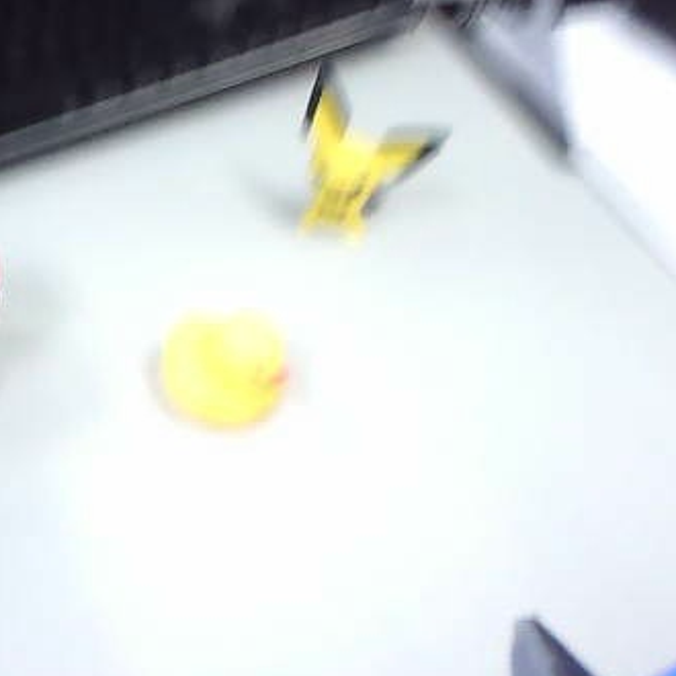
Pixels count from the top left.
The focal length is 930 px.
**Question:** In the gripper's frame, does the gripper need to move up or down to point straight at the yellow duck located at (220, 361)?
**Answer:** Down.

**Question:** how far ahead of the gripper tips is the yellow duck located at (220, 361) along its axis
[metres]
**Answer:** Approximately 0.214 m.

